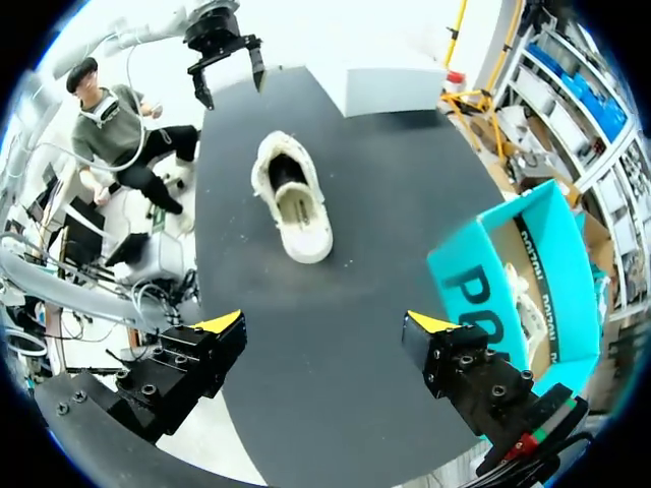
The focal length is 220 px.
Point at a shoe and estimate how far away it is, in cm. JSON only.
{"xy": [283, 175], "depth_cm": 32.2}
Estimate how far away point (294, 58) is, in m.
1.124
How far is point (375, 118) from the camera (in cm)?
46.4
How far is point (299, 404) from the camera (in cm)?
25.5
